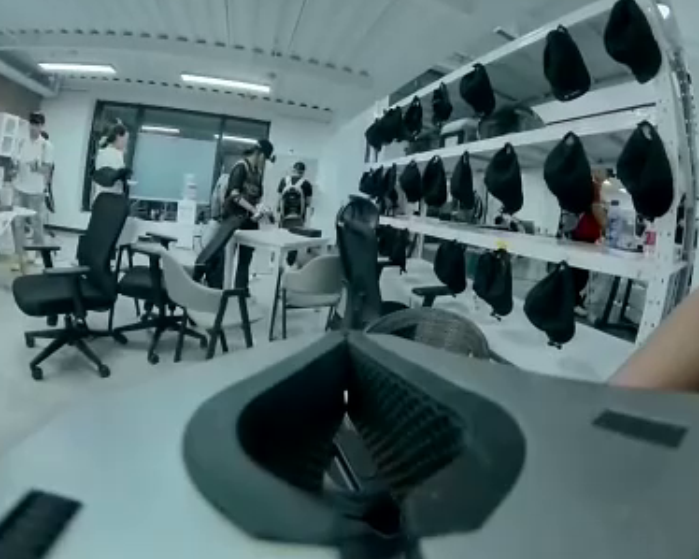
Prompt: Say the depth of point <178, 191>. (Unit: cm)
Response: Approximately 427.7 centimetres.

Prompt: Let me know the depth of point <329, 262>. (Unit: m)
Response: About 1.715 metres.

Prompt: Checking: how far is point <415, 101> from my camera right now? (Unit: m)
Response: Somewhere near 1.488 metres.

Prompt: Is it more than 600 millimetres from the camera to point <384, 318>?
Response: Yes.

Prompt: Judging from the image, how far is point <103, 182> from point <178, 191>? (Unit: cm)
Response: Close to 345.5 centimetres.

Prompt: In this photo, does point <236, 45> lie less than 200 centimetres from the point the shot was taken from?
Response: No.

